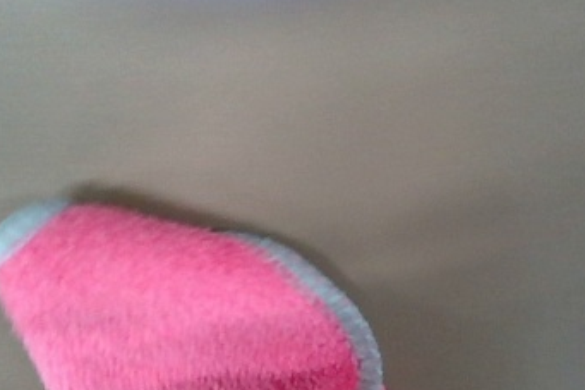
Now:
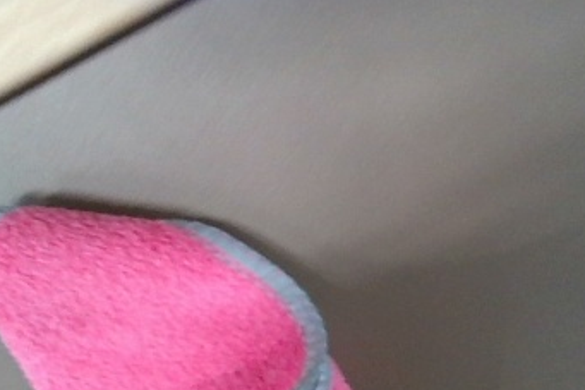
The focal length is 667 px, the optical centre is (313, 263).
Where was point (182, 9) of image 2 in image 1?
out of view
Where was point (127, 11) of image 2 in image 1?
out of view
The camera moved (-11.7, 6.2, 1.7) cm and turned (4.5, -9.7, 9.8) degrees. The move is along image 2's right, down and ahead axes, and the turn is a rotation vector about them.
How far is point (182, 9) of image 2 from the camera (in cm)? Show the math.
Same point in image 1: out of view, so can't triangulate
Depth ≈ 14.3 cm
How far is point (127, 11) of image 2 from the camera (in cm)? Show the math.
Same point in image 1: out of view, so can't triangulate
Depth ≈ 13.6 cm
